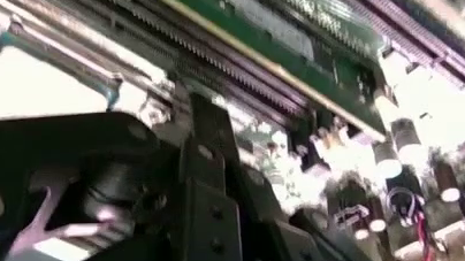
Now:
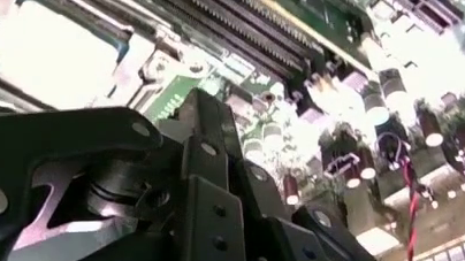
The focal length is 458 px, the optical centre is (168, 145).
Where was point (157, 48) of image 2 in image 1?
[149, 97]
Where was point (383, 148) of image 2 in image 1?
[395, 203]
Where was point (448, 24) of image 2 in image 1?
out of view
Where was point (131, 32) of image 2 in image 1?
[121, 80]
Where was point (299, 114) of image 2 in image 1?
[304, 169]
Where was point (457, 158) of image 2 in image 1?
out of view
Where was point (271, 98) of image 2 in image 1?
[273, 146]
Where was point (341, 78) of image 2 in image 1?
[350, 135]
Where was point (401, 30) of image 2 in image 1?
[416, 80]
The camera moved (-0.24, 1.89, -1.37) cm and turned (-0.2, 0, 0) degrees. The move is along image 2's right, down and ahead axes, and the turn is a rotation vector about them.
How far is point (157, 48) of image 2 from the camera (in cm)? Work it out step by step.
Same point in image 1: (149, 97)
Lens distortion: small
Corrected for the turn = (149, 97) rotated by (0.2, 0, 0) degrees = (149, 95)
Shift in y = 95 − 48 = 47 px
Pixels from centre = 95 − 145 = -50 px
Depth = (focal length × move down − pixels from centre × move ahead) / shift = (458 × 1.89 − (-50) × (-1.37)) / 47 = (865.62 − 68.5) / 47 = 797.12 / 47 = 17.0 cm
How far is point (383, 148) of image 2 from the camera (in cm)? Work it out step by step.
Same point in image 1: (395, 203)
Lens distortion: small
Corrected for the turn = (395, 203) rotated by (0.2, 0, 0) degrees = (395, 201)
Shift in y = 201 − 148 = 53 px
Pixels from centre = 201 − 145 = 56 px
Depth = (focal length × move down − pixels from centre × move ahead) / shift = (458 × 1.89 − 56 × (-1.37)) / 53 = (865.62 − (-76.72)) / 53 = 942.34 / 53 = 17.8 cm
